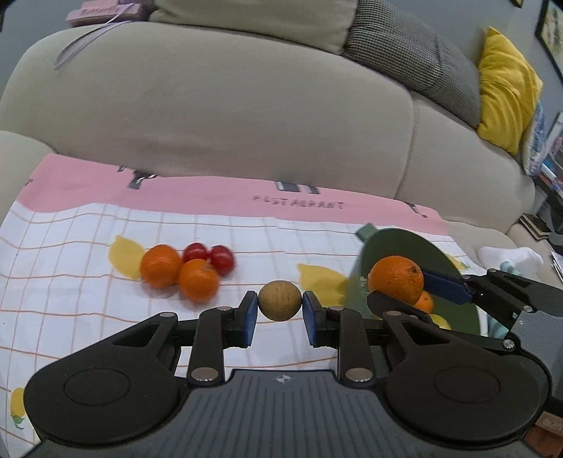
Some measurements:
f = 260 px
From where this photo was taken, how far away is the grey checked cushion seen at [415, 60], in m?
0.467 m
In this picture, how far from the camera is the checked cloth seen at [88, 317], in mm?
203 mm
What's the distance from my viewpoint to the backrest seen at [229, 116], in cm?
42.4 cm
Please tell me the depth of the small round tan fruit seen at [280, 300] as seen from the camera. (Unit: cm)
14.4 cm
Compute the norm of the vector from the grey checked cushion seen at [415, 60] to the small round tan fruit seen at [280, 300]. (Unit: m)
0.643 m
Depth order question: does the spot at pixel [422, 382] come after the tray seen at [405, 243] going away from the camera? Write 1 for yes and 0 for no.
0
